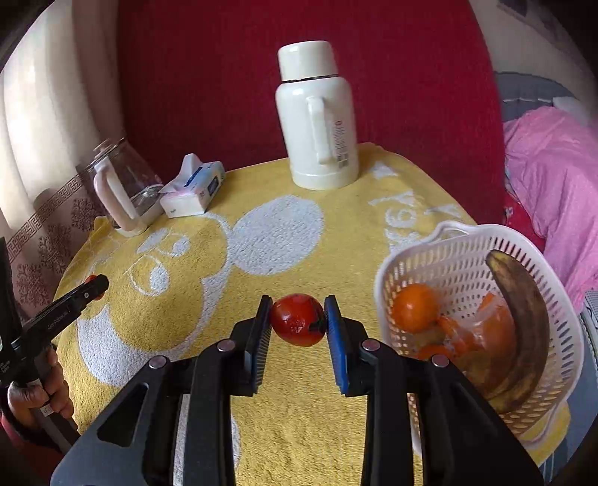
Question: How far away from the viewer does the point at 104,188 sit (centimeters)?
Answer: approx. 27.4 cm

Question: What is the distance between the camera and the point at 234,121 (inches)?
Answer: approx. 30.7 in

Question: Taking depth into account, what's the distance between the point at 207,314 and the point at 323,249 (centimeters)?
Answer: approx. 15.2 cm

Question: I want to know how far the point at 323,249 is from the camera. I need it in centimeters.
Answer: approx. 27.1 cm

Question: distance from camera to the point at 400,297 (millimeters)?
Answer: approx. 151 mm

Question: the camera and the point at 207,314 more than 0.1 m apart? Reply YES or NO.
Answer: YES

